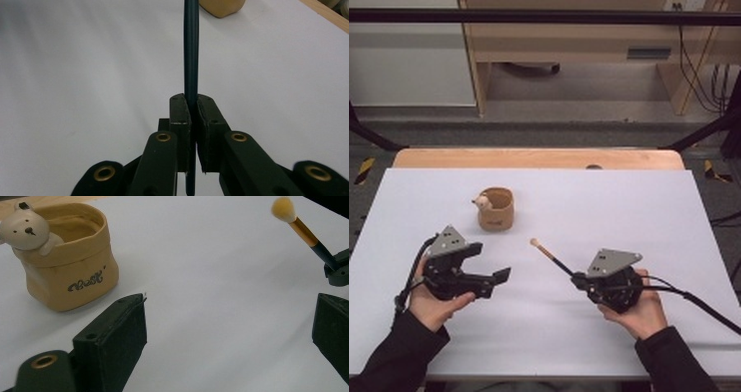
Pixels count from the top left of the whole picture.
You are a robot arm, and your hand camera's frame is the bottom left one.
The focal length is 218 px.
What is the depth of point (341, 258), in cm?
19.7
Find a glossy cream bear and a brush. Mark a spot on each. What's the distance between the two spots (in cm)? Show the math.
Glossy cream bear: at (23, 226), depth ≈ 14.6 cm
Brush: at (301, 226), depth ≈ 14.4 cm
Offset in the image plane ≈ 18.8 cm
Depth offset = 14.6 - 14.4 = 0.2 cm
Straight-line distance = √(offset in the image plane² + depth offset²) = √(18.8² + 0.2²) = 18.8 cm
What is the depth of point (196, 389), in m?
0.188
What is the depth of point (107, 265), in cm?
21.7
